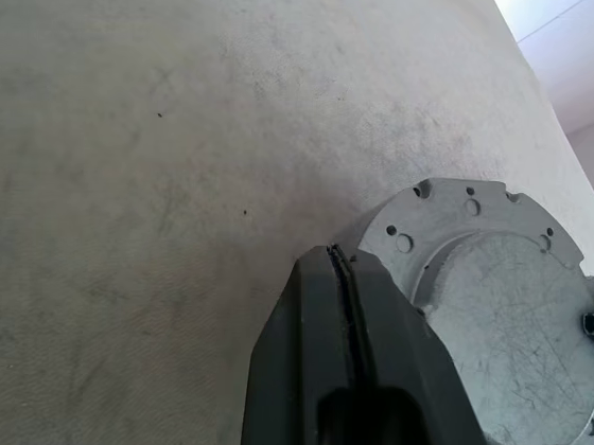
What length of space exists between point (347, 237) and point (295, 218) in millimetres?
17

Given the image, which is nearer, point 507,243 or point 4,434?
point 4,434

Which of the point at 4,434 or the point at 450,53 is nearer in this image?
the point at 4,434

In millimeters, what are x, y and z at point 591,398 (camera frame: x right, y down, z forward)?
(76, 46, 109)

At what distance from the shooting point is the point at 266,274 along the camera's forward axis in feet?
0.335

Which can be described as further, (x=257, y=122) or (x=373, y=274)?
(x=257, y=122)

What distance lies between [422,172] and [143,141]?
0.420ft

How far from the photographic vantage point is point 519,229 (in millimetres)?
126

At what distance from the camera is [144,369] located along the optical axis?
7.7cm

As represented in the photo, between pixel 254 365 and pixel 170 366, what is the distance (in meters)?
0.022

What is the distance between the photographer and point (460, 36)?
311mm

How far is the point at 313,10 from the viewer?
6.96 inches

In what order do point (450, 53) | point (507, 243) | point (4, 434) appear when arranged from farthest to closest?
point (450, 53), point (507, 243), point (4, 434)

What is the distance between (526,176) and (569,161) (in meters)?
0.156

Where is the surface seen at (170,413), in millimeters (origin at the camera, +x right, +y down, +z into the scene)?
(-23, 35, 76)

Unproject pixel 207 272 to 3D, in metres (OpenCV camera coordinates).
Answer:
(-0.020, 0.011, 0.093)

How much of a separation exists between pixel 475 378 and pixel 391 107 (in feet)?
0.423

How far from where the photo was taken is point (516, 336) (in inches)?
4.18

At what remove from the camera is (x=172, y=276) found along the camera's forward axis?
8.8cm

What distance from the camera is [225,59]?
128 millimetres

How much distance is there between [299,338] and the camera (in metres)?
0.065

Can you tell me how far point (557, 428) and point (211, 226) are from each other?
97 millimetres

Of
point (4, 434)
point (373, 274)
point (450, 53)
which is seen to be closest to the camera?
point (4, 434)
